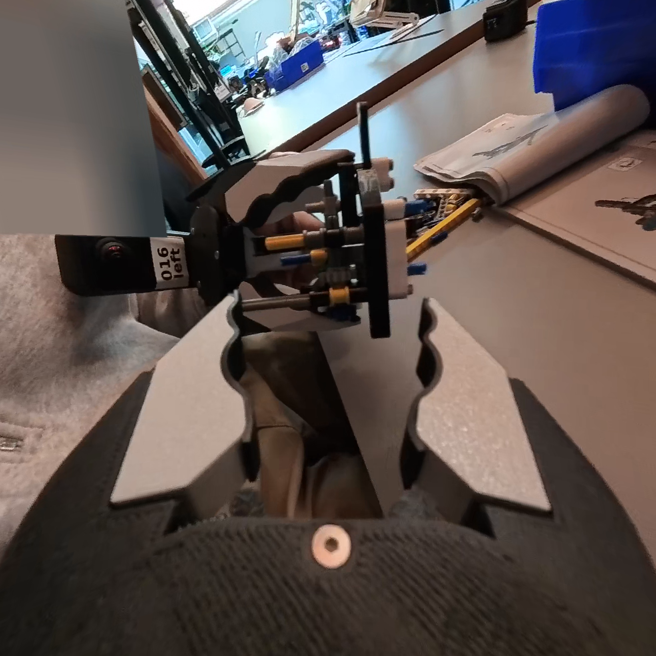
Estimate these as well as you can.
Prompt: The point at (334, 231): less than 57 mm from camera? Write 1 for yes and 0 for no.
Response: 0

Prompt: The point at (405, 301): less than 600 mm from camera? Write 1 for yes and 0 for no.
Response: 1

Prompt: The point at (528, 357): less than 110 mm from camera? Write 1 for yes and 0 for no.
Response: 0

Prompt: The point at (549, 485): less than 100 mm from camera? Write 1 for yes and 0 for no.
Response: 1

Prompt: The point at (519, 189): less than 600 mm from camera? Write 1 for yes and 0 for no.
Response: 1

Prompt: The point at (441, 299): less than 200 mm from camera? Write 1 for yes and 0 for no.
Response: 0

